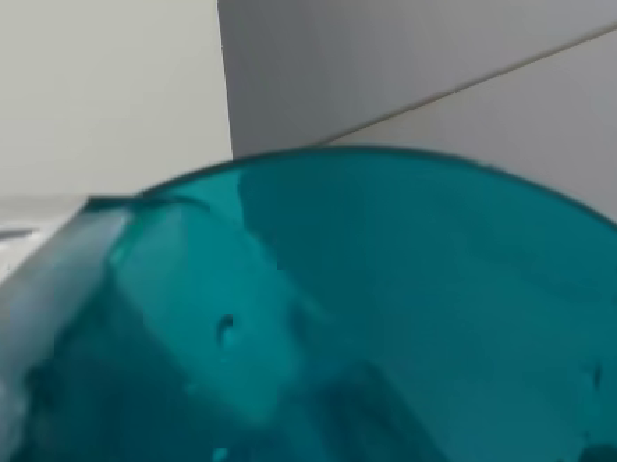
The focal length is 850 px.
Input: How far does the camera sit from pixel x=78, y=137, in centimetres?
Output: 32.1 centimetres
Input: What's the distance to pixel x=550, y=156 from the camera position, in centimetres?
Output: 45.7 centimetres
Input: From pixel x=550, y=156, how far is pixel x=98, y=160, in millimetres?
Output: 247 millimetres
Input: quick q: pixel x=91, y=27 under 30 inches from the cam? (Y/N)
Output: Y
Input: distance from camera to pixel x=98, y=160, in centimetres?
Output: 32.8 centimetres
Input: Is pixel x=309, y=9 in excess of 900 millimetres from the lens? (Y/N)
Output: N
